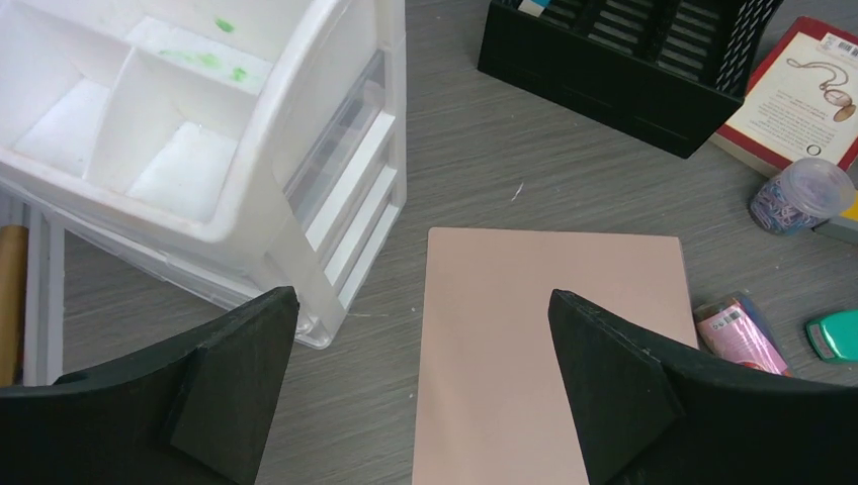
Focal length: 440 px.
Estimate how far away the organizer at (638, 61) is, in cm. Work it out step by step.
Actual size ≈ 24.7 cm
Edges: (500, 78), (748, 78)
Size in the image = 748 - 500 = 248 px
Depth = focal length * actual size / size in the image = 440 * 24.7 / 248 = 43.8 cm
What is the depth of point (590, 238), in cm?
41.0
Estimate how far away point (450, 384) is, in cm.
36.6
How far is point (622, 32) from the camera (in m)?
0.53
